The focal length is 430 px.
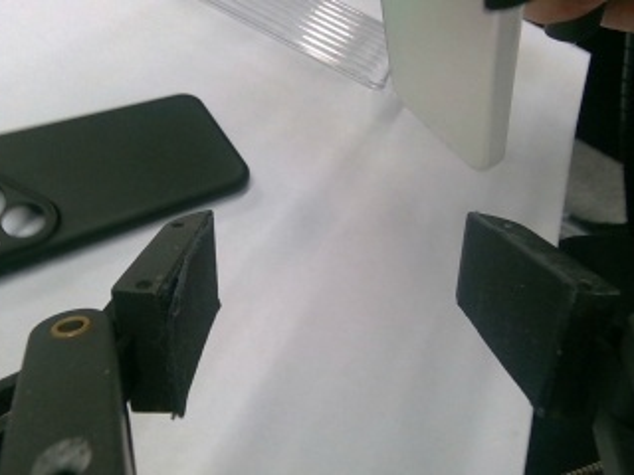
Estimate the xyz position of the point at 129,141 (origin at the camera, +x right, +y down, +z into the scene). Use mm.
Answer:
(-102, -52, 229)

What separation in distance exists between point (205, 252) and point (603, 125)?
150.9 centimetres

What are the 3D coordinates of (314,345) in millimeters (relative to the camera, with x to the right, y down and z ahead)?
(-2, 52, 205)

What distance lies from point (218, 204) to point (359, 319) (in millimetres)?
97

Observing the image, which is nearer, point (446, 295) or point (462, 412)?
point (462, 412)

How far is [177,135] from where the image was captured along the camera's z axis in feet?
0.789

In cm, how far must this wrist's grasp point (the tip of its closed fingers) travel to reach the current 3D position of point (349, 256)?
12.8

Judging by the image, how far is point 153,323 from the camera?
0.229 ft

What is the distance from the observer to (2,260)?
6.95 inches

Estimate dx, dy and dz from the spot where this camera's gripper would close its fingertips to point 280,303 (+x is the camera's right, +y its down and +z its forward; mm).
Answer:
(-23, 31, 101)

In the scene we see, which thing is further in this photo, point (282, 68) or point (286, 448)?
point (282, 68)

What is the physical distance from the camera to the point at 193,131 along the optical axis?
24.5cm

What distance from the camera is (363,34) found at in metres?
0.362

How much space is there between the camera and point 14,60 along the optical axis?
0.250 m

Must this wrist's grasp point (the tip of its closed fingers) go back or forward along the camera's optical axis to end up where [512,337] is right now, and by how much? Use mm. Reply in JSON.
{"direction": "back", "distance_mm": 25}

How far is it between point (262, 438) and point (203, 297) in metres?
0.110

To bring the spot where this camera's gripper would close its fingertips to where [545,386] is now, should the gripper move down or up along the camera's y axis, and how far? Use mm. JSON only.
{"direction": "down", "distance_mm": 24}

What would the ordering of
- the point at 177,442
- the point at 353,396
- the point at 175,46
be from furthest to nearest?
the point at 175,46, the point at 353,396, the point at 177,442

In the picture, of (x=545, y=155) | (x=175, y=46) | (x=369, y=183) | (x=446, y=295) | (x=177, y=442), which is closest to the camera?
(x=177, y=442)

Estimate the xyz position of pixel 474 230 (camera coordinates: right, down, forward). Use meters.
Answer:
(0.036, -0.002, 0.100)

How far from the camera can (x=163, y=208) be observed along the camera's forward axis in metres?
0.215

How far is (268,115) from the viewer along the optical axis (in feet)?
0.928

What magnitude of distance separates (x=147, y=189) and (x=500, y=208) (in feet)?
0.734

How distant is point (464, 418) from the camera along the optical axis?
20.7 cm

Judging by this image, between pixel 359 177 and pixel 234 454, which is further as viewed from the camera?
pixel 359 177

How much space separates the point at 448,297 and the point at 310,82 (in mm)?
180

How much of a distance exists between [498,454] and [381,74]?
0.267 m
